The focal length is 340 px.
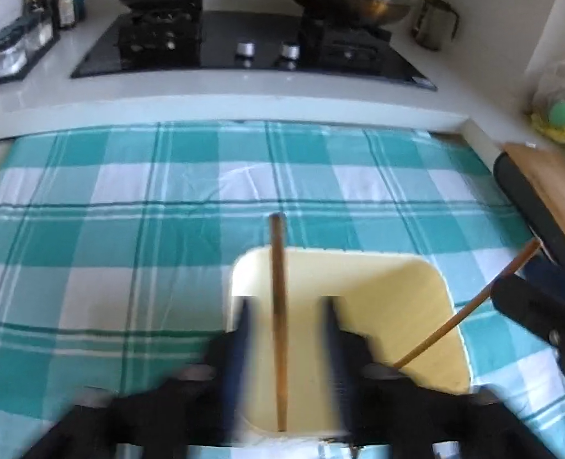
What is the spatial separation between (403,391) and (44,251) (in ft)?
1.330

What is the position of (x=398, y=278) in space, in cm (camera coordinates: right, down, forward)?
(9.2, 3.9, 25.8)

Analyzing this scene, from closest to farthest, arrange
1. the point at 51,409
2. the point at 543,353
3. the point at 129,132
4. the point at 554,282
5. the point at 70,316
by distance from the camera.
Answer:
the point at 554,282
the point at 51,409
the point at 70,316
the point at 543,353
the point at 129,132

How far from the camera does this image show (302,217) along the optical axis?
43.1 cm

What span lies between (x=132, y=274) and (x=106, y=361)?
0.100 metres

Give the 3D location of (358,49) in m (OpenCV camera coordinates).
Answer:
(0.175, -0.412, 0.695)

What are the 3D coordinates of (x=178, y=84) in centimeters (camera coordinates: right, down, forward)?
(-17.1, -23.6, 50.5)

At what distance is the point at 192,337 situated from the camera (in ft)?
1.017

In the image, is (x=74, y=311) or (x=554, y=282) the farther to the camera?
(x=74, y=311)

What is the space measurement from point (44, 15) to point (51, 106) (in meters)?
0.374

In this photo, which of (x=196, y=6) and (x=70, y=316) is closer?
(x=70, y=316)

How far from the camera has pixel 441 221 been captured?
46.8 centimetres

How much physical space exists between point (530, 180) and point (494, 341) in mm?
313

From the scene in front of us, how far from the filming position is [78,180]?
41.2 centimetres

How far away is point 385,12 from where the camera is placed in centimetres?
60.7

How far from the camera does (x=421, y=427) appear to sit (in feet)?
0.206

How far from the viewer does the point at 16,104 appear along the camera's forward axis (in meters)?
0.426

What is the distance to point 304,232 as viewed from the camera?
16.32 inches

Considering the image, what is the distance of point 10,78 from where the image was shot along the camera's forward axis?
0.462m

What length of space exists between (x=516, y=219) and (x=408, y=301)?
0.407 metres

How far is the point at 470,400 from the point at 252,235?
0.342 m

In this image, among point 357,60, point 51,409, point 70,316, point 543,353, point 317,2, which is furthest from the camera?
point 357,60

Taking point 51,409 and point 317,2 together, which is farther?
point 317,2
